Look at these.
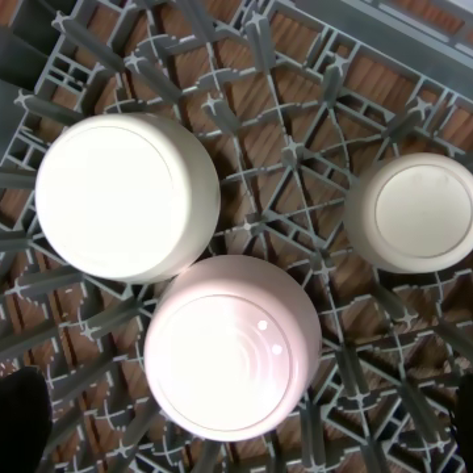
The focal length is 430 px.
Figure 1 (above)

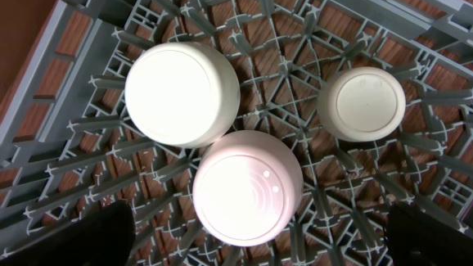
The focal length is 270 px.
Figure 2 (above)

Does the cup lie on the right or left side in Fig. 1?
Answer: Left
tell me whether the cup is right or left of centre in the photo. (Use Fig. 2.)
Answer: Right
